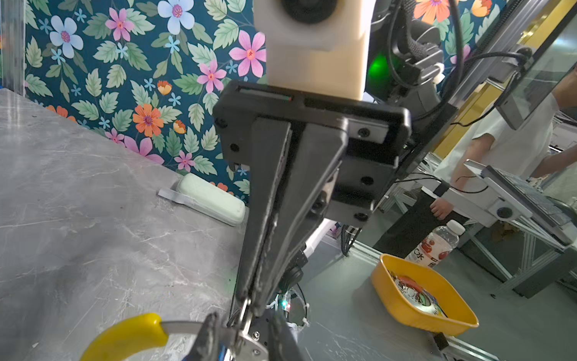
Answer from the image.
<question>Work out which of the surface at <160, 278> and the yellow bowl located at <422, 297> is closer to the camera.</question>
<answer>the surface at <160, 278></answer>
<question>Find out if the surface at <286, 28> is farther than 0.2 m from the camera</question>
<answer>no</answer>
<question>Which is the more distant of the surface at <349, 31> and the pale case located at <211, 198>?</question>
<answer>the pale case located at <211, 198></answer>
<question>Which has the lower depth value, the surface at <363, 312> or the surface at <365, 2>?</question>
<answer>the surface at <365, 2></answer>
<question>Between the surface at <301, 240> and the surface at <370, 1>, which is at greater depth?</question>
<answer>the surface at <301, 240></answer>
